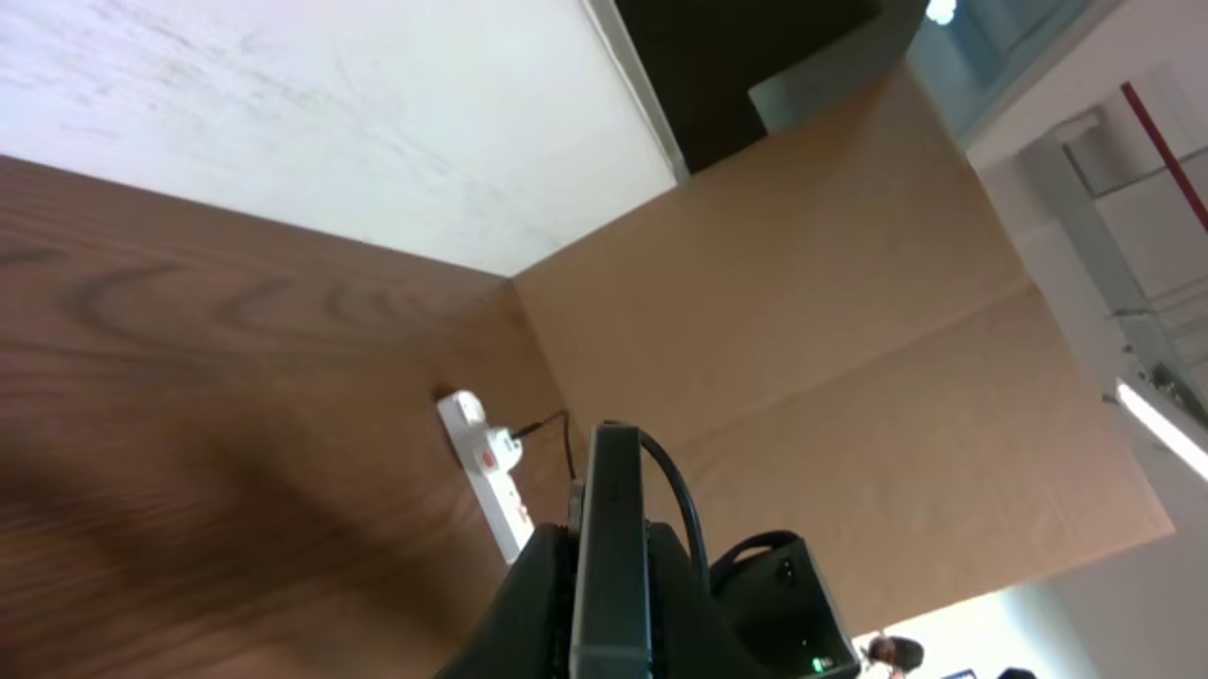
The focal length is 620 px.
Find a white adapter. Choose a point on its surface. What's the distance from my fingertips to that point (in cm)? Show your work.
Where the fingertips would meet: pixel (602, 556), depth ~ 9.5 cm
White adapter: pixel (487, 449), depth ~ 70.0 cm
Forward = object depth - fingertip depth = 70.0 - 9.5 = 60.5 cm
Right of the fingertips ~ -13.6 cm
Down from the fingertips ~ 9.2 cm
Straight-line distance = sqrt(forward**2 + right**2 + down**2) = sqrt(60.5**2 + (-13.6)**2 + 9.2**2) = 62.7 cm
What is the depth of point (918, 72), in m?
0.96
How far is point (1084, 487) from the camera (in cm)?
88.9
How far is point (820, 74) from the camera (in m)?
1.00
